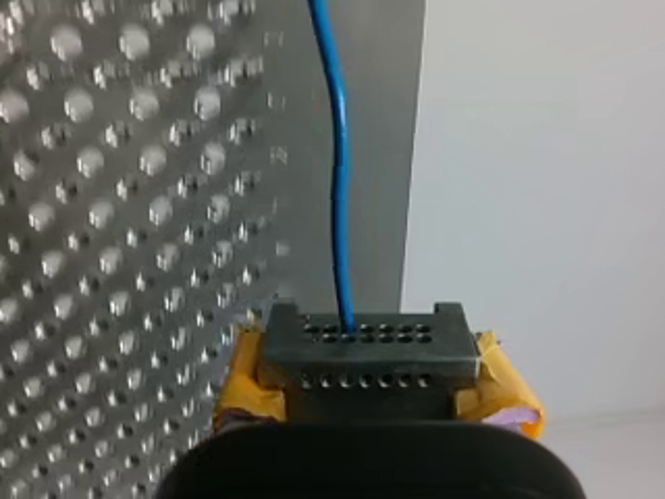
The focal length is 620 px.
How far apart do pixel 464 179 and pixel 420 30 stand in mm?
306

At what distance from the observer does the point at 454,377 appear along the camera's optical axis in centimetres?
12.7

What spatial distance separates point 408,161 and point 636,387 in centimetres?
116.3

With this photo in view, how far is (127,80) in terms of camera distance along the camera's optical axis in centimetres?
20.4

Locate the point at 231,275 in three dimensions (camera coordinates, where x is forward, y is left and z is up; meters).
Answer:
(0.247, 0.039, -0.010)

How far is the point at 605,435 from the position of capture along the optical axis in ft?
4.198

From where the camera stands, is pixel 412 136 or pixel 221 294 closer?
pixel 412 136

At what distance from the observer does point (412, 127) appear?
225 mm

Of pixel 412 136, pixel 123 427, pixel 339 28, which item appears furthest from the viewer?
pixel 123 427

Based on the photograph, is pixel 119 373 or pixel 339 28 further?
pixel 119 373

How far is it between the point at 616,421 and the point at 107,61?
135.2 cm

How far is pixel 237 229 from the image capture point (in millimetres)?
237

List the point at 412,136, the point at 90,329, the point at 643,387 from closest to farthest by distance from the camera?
the point at 412,136, the point at 90,329, the point at 643,387

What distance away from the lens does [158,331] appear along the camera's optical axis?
25.6 centimetres

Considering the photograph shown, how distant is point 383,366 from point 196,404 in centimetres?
17.3

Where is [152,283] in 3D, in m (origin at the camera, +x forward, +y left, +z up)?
(0.244, 0.069, -0.013)

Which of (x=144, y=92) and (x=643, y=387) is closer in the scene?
(x=144, y=92)

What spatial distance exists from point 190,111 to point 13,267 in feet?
0.290

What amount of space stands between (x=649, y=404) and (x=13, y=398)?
126.3cm

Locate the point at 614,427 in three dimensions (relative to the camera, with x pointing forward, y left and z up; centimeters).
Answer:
(129.8, -59.5, -37.6)

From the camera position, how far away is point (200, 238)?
23.6 centimetres

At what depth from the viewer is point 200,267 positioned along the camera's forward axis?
0.243m

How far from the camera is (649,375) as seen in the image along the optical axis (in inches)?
46.73
